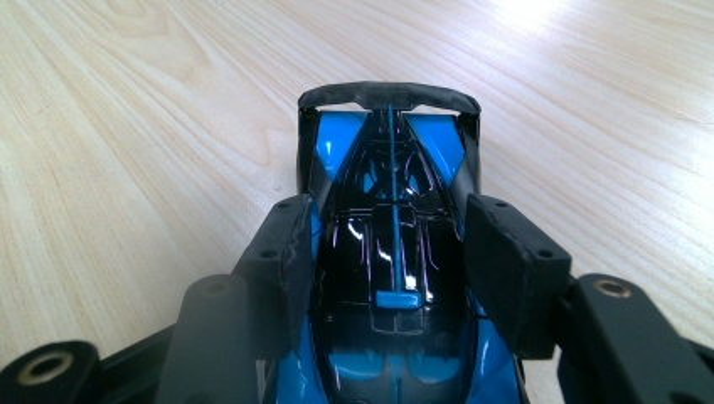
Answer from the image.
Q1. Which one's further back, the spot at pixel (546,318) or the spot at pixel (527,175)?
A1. the spot at pixel (527,175)

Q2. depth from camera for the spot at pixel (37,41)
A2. about 22.2 cm

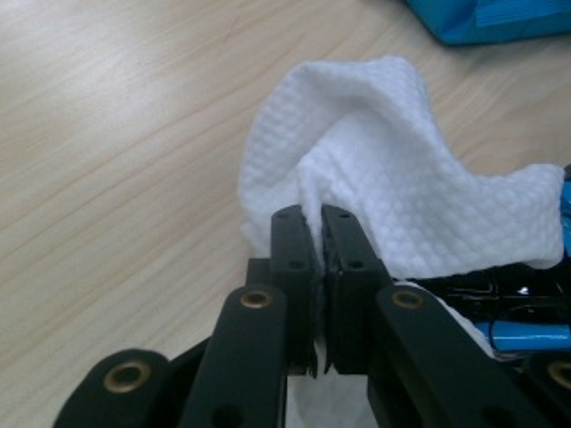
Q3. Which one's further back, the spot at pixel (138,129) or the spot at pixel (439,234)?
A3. the spot at pixel (138,129)

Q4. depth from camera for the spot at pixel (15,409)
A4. about 12.1 cm

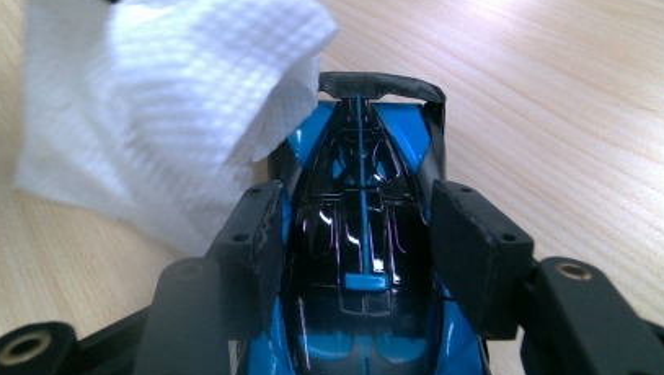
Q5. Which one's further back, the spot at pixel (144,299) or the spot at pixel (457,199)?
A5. the spot at pixel (144,299)

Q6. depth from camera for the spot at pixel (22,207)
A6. about 14.4 cm

